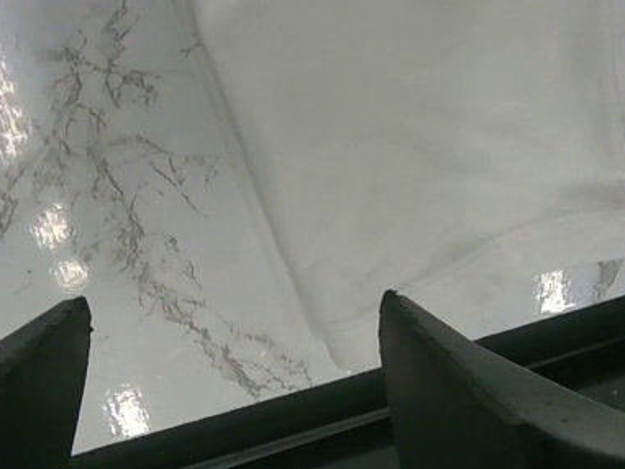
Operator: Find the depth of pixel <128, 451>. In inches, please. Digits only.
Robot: 9.5
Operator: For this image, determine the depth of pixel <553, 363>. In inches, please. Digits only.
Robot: 10.9
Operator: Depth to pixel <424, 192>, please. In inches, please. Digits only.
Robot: 8.8
